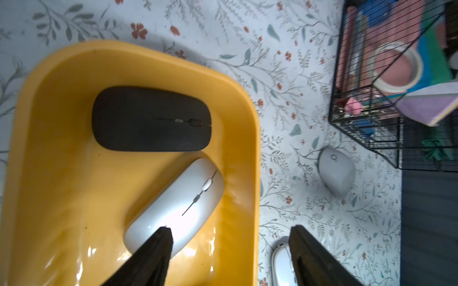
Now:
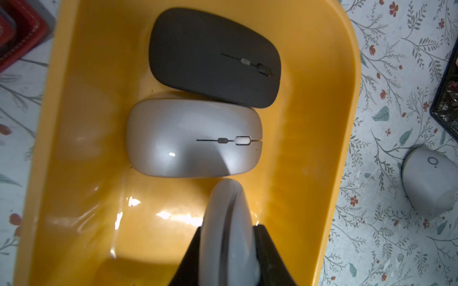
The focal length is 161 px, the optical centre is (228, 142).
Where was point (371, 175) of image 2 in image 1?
[297, 176]
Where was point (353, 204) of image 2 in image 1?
[288, 202]
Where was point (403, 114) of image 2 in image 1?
[311, 127]
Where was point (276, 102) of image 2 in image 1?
[211, 142]
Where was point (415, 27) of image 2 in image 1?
[305, 65]
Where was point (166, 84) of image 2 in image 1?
[113, 149]
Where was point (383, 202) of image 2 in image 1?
[310, 194]
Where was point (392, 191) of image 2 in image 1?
[315, 184]
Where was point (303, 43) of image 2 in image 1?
[221, 100]
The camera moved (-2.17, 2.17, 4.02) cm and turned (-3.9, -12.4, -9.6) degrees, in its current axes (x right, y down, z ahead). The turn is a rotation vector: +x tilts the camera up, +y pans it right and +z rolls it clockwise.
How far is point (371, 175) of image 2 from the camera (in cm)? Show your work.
Match in image 1: (297, 176)
Lens distortion: small
Corrected for the turn = (297, 176) rotated by (3.9, 12.4, 9.6) degrees = (335, 183)
Parallax in x = 335 - 371 = -36 px
Pixels from centre = 335 - 228 = 107 px
Depth = (focal length * move right - pixels from centre * move ahead) / parallax = (161 * (-2.17) - 107 * 4.02) / (-36) = (-349.37 - 430.14) / (-36) = -779.51 / (-36) = 21.7 cm
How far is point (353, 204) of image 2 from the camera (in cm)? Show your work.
Match in image 1: (288, 202)
Lens distortion: small
Corrected for the turn = (288, 202) rotated by (3.9, 12.4, 9.6) degrees = (318, 208)
Parallax in x = 318 - 353 = -35 px
Pixels from centre = 318 - 228 = 90 px
Depth = (focal length * move right - pixels from centre * move ahead) / parallax = (161 * (-2.17) - 90 * 4.02) / (-35) = (-349.37 - 361.8) / (-35) = -711.17 / (-35) = 20.3 cm
